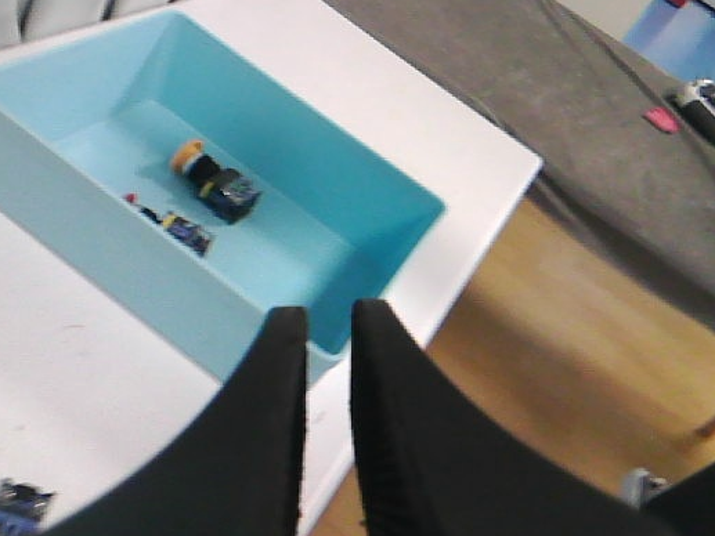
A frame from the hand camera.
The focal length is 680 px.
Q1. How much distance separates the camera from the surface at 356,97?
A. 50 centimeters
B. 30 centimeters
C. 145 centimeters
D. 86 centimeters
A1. D.

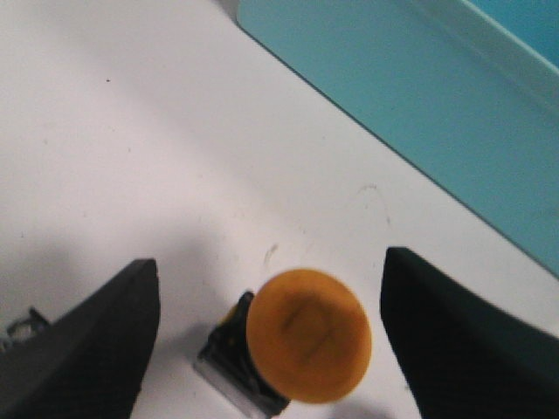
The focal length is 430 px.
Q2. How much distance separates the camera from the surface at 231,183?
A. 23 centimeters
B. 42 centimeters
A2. A.

